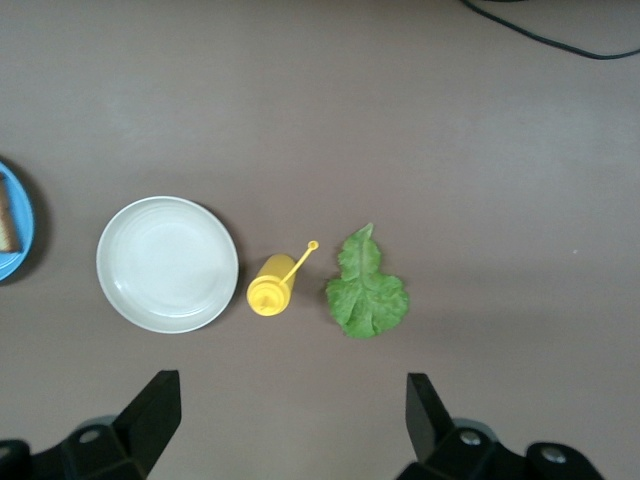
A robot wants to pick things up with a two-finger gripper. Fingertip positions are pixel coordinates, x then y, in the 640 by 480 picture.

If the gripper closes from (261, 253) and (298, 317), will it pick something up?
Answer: Yes

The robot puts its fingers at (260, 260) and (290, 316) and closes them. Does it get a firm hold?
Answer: Yes

